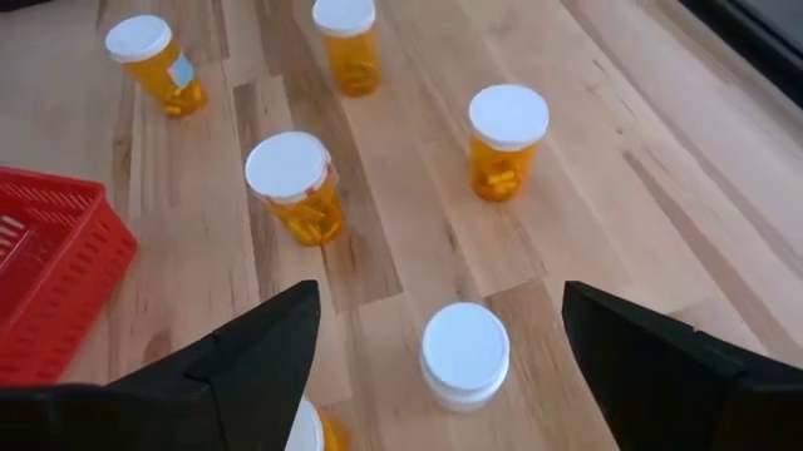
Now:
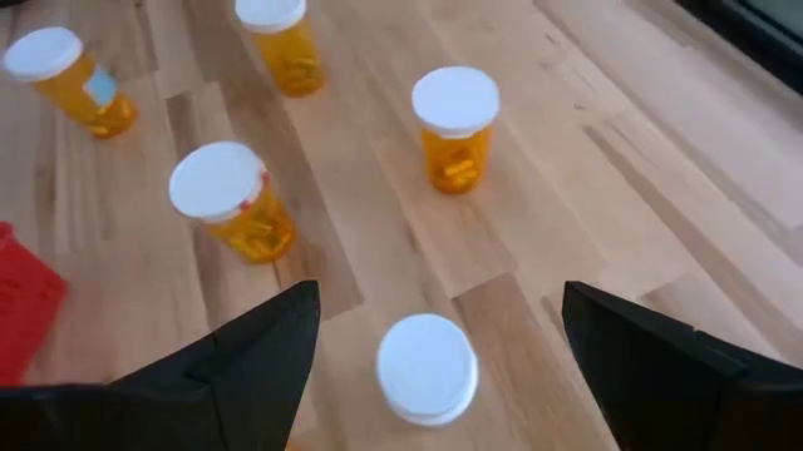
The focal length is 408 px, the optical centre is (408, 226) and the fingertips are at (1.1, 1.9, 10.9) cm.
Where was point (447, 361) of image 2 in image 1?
[485, 346]
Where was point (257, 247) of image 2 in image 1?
[310, 231]
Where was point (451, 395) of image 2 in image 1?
[486, 374]
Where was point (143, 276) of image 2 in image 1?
[204, 245]
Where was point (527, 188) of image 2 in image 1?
[563, 203]
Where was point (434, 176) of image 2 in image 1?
[477, 182]
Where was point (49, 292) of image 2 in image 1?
[123, 249]
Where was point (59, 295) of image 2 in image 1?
[131, 252]
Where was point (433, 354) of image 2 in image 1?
[473, 338]
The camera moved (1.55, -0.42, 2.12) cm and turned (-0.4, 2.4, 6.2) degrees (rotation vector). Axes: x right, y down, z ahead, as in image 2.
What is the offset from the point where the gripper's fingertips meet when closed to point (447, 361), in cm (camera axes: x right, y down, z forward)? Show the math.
Match in image 1: (485, 346)
Lens distortion: small
Without the rotation = (485, 346) rotated by (0.4, -2.4, -6.2) degrees = (480, 334)
Parallax in x = 480 - 447 = 33 px
Pixels from centre = 480 - 408 = 72 px
Depth = (focal length * move right - pixels from centre * move ahead) / parallax = (408 * 1.55 - 72 * 2.12) / 33 = (632.4 - 152.64) / 33 = 479.76 / 33 = 14.5 cm
Right of the camera = (x - centre x) * depth / focal length = (447 - 408) * 14.5 / 408 = 1.4 cm
Down from the camera = (y - centre y) * depth / focal length = (361 - 226) * 14.5 / 408 = 4.8 cm
From the fingertips = (right, down, depth) - fingertips = (1.4, 4.8, 14.5) - (1.1, 1.9, 10.9) = (0.3, 2.9, 3.6) cm
Between the fingers? no
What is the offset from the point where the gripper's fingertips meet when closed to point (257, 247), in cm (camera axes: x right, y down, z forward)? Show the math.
Match in image 1: (310, 231)
Lens distortion: small
Without the rotation = (310, 231) rotated by (0.4, -2.4, -6.2) degrees = (293, 240)
Parallax in x = 293 - 257 = 36 px
Pixels from centre = 293 - 408 = -115 px
Depth = (focal length * move right - pixels from centre * move ahead) / parallax = (408 * 1.55 - (-115) * 2.12) / 36 = (632.4 - (-243.8)) / 36 = 876.2 / 36 = 24.3 cm
Right of the camera = (x - centre x) * depth / focal length = (257 - 408) * 24.3 / 408 = -9.0 cm
Down from the camera = (y - centre y) * depth / focal length = (247 - 226) * 24.3 / 408 = 1.3 cm
From the fingertips = (right, down, depth) - fingertips = (-9.0, 1.3, 24.3) - (1.1, 1.9, 10.9) = (-10.1, -0.6, 13.4) cm
Between the fingers? no
